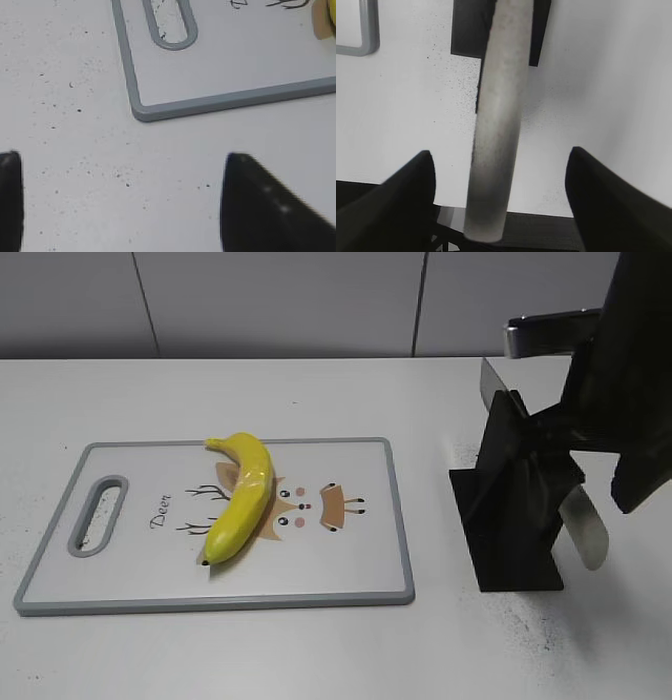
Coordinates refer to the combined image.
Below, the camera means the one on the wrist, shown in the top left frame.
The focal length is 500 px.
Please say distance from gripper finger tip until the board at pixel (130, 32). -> Around 303 mm to the board at pixel (130, 32).
